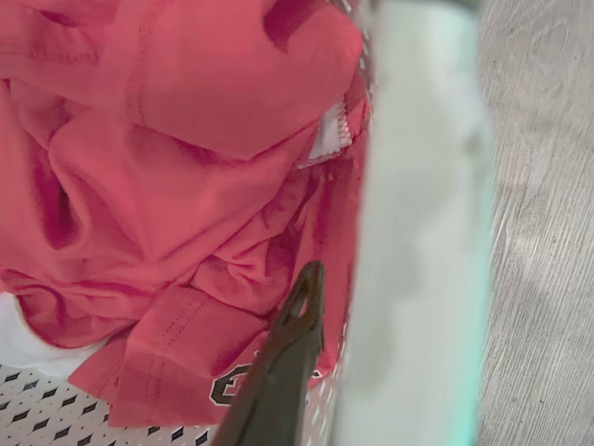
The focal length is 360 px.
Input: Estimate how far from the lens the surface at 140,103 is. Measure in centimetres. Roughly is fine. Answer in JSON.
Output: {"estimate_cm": 13}
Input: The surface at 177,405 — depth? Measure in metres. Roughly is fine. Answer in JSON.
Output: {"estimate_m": 0.18}
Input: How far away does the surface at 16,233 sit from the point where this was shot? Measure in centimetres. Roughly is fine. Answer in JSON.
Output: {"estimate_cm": 16}
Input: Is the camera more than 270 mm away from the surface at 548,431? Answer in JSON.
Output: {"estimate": true}
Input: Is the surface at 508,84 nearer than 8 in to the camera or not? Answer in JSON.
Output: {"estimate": false}
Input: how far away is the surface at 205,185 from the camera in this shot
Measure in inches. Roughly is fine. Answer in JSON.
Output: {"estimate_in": 6}
